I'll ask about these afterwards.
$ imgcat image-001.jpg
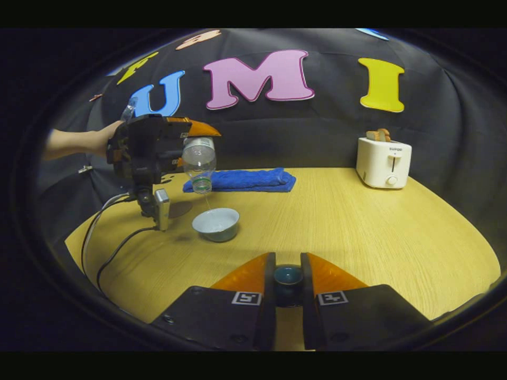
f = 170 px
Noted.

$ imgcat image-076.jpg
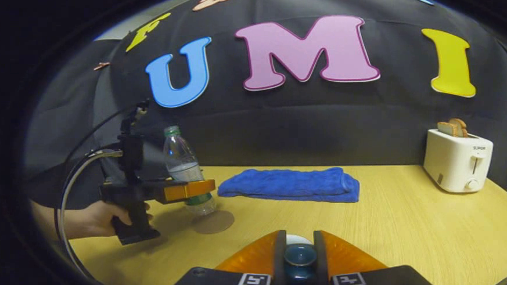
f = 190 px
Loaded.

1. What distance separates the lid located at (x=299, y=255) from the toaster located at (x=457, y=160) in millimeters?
416
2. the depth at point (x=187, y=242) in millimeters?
306
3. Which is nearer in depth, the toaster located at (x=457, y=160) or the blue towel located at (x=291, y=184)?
toaster
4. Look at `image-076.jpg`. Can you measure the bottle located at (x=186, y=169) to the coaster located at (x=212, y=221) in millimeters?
145
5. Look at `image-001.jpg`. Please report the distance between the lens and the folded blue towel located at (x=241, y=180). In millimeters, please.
539
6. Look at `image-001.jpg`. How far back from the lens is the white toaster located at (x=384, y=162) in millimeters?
353
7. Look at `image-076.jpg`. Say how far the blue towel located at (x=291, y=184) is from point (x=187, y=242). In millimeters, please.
290
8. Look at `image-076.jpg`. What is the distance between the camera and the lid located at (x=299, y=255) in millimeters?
94
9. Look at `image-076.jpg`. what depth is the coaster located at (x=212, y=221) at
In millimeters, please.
374
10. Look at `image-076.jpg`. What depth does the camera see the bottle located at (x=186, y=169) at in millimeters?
331
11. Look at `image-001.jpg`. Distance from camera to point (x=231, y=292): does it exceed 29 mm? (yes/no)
Yes
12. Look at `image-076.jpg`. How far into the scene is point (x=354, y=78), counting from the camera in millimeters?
440
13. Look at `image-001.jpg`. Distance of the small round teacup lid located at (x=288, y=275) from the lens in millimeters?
104
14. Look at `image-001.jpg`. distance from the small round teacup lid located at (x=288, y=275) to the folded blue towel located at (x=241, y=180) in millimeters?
450
